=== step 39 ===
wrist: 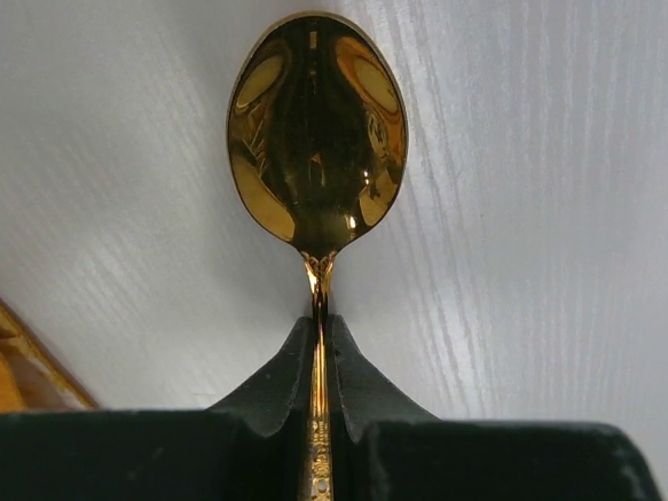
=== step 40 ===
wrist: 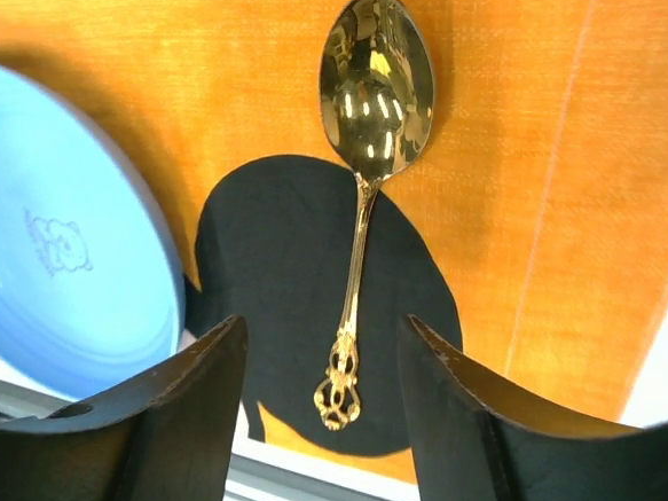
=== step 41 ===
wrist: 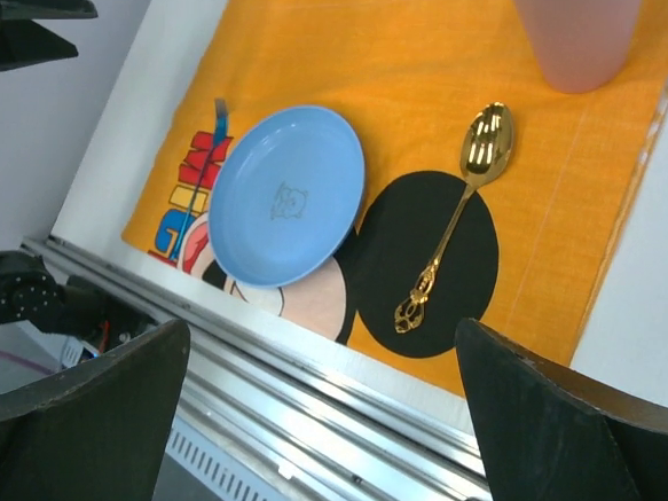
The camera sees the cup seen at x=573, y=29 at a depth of 0.294 m.
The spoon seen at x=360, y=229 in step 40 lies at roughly 0.190 m from the camera.
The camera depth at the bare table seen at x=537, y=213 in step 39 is 0.138 m.
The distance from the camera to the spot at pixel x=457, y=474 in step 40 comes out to 0.083 m.
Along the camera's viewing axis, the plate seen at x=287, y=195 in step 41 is 0.489 m out.
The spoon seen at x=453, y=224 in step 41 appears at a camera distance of 0.383 m.
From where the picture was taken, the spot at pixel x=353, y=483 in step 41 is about 0.367 m away.
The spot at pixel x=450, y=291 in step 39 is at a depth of 0.151 m.
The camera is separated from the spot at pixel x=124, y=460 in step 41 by 0.099 m.
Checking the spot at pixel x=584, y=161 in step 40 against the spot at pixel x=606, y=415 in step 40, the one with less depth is the spot at pixel x=584, y=161 in step 40.
